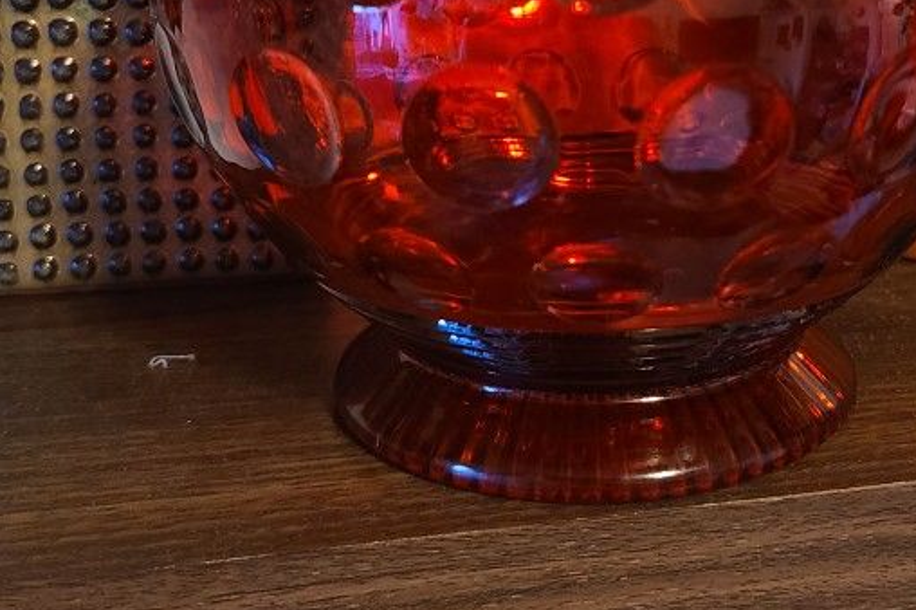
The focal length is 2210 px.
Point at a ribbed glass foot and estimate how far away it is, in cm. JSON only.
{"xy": [592, 423], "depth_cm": 42.8}
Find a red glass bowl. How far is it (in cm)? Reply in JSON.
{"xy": [588, 87], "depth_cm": 39.5}
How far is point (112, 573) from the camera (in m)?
0.399
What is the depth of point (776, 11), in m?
0.389
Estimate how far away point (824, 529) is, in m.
0.421
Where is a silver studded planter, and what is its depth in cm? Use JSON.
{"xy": [82, 136], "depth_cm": 50.9}
